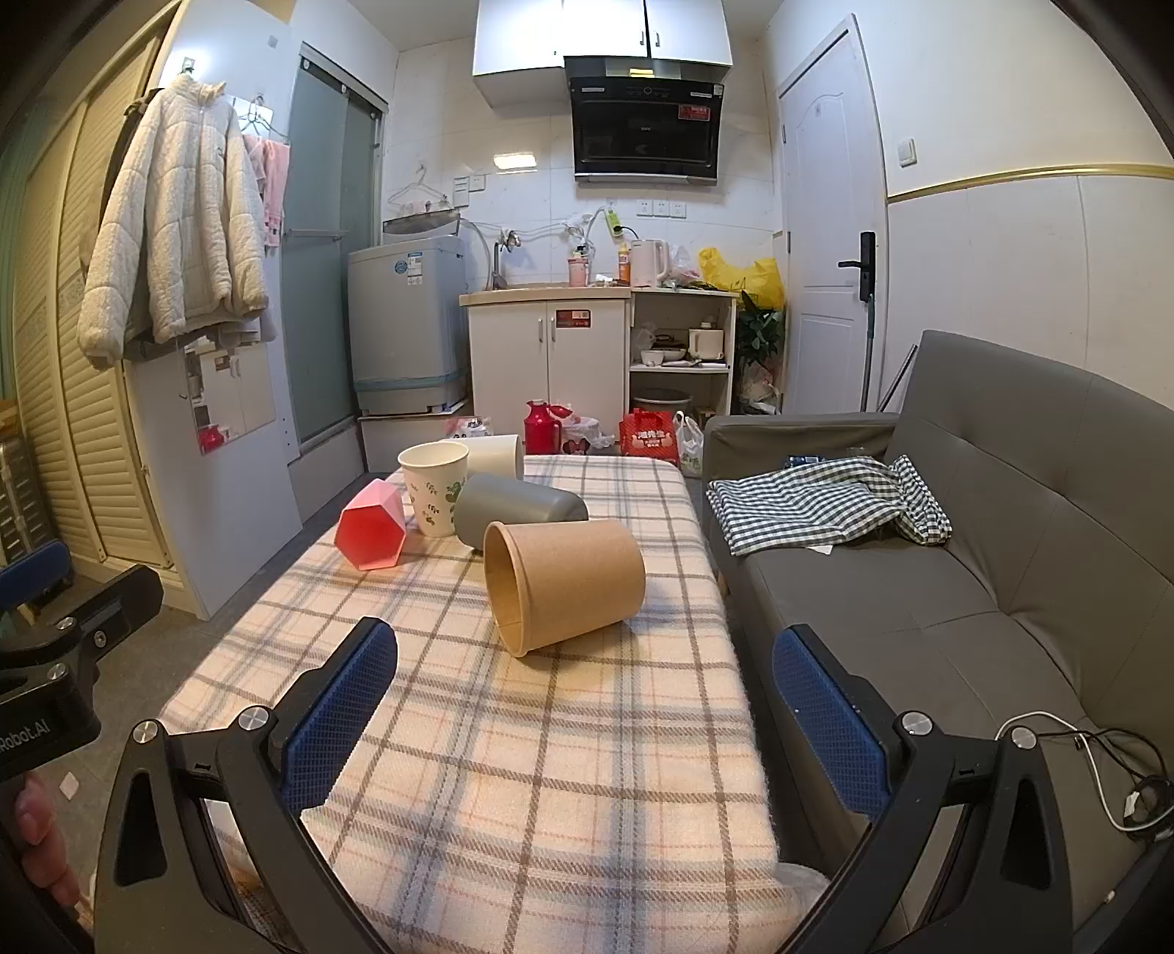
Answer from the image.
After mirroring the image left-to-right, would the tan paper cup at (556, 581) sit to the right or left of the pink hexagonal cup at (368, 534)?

left

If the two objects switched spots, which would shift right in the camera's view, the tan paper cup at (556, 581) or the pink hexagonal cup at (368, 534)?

the pink hexagonal cup

